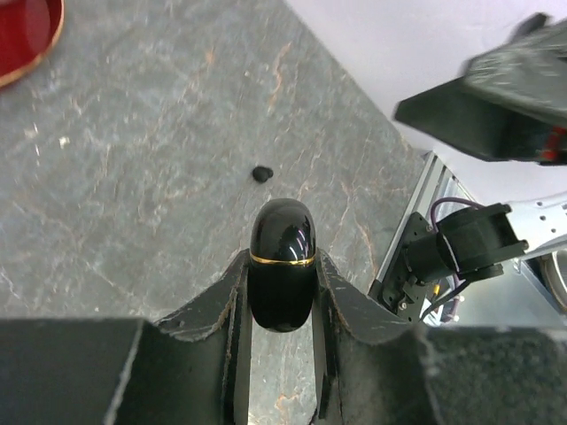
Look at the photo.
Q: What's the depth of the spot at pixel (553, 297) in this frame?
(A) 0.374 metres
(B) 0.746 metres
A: (B) 0.746 metres
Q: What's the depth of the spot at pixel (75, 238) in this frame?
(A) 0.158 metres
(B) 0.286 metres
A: (B) 0.286 metres
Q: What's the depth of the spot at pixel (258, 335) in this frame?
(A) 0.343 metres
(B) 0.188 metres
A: (A) 0.343 metres
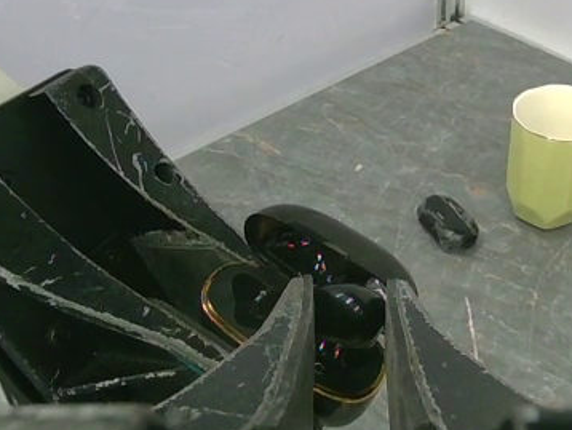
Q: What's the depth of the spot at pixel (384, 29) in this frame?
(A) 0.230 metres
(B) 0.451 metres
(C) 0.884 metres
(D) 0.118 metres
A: (C) 0.884 metres
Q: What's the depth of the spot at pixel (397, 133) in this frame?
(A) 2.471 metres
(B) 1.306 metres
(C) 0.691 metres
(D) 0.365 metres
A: (C) 0.691 metres
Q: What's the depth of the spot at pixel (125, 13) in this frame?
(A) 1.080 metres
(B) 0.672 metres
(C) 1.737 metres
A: (B) 0.672 metres
